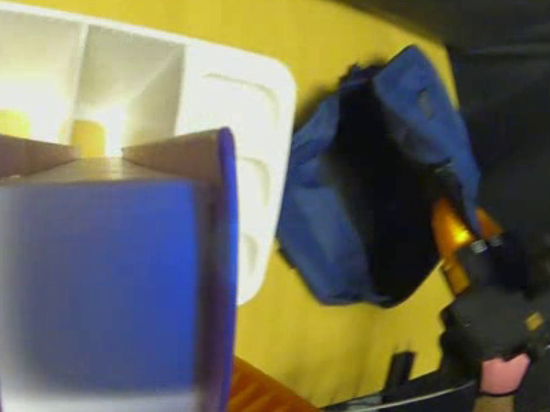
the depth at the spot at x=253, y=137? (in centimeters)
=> Maybe 36.4 centimeters.
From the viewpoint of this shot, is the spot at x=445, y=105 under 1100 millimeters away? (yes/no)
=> Yes.
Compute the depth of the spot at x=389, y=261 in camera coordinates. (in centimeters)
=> Roughly 62.9 centimeters.
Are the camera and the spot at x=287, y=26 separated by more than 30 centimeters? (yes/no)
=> Yes.
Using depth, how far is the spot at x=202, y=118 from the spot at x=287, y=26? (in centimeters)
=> About 38.4 centimeters apart.
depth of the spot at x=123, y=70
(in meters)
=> It's roughly 0.353 meters from the lens.
